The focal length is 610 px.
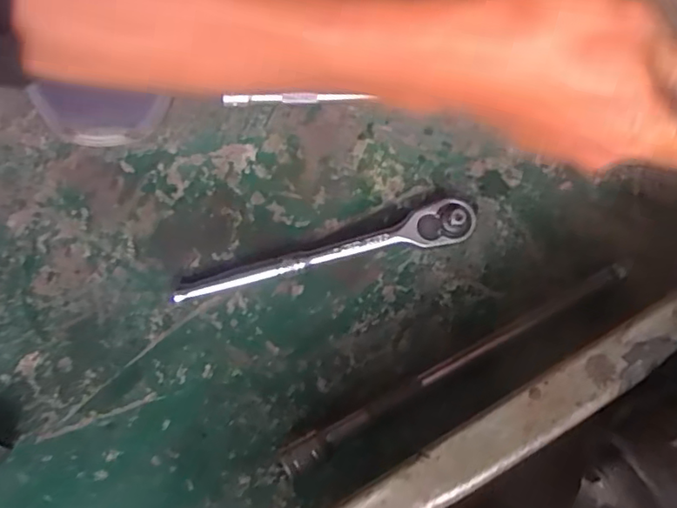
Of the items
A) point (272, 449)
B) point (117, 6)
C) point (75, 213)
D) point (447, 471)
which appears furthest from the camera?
point (75, 213)

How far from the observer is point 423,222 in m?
0.390

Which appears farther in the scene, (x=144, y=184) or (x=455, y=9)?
(x=144, y=184)

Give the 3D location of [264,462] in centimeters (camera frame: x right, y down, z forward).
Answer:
(-4.3, 12.2, 35.8)

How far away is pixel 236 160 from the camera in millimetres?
415

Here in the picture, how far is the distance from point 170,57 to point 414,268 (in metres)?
0.222

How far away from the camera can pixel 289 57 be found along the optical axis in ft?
0.772

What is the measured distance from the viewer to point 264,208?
0.405 meters

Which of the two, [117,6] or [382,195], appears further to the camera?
[382,195]

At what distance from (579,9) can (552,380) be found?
156mm

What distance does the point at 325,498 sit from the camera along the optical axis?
357 millimetres

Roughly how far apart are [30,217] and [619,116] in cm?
34.6

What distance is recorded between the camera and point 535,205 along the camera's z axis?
1.352 ft

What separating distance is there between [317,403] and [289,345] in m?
0.039

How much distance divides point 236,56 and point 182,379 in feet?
0.701

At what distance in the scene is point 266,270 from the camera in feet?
1.251

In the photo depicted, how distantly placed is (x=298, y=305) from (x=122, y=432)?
0.128m

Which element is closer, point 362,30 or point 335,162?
point 362,30

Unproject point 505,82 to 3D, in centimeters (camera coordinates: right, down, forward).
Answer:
(6.3, -6.5, 23.2)

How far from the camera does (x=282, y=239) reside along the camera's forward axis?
0.398 meters

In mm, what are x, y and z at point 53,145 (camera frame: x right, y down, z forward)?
(-192, -73, 410)

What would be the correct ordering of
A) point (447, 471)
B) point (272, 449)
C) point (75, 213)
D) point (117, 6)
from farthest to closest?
point (75, 213), point (272, 449), point (447, 471), point (117, 6)

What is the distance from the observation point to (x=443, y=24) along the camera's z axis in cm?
22.5
